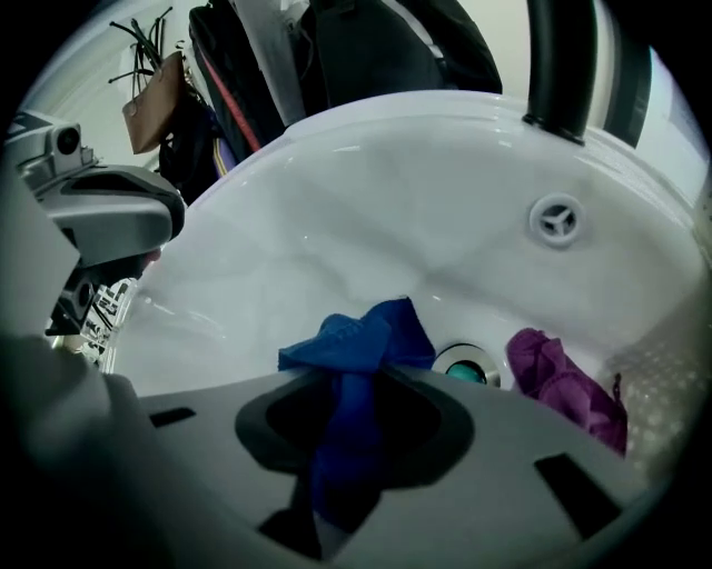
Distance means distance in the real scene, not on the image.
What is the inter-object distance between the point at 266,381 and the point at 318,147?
0.627 feet

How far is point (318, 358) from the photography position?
3.73 inches

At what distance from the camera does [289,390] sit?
6.5cm

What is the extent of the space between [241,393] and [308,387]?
0.031 meters

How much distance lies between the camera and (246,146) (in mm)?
387

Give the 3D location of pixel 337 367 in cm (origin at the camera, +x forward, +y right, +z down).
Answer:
(9.1, -1.0, 5.0)

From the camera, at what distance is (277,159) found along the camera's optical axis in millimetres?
158

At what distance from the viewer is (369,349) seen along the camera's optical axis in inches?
3.90

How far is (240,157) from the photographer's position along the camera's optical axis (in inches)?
16.16

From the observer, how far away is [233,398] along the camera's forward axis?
0.053 metres

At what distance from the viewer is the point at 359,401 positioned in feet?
0.292

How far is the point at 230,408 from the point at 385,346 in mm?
88

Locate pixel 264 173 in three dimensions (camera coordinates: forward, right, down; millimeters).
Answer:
(164, -108, -128)
